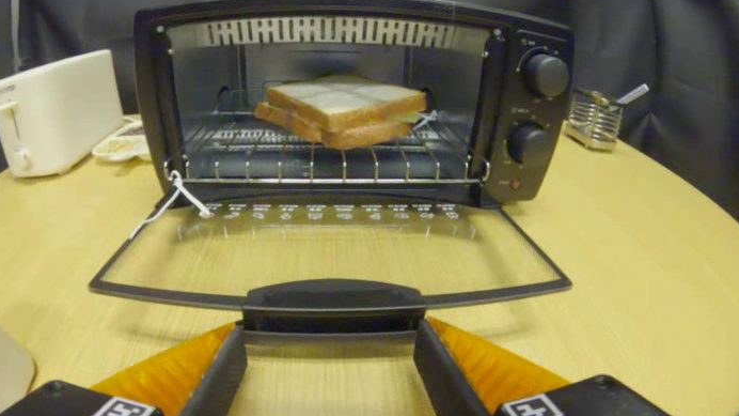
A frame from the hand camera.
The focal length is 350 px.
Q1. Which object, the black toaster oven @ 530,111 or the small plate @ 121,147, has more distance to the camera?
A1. The small plate.

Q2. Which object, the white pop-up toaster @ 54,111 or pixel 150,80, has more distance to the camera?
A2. The white pop-up toaster @ 54,111.

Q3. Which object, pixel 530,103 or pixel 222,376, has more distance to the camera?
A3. Pixel 530,103.

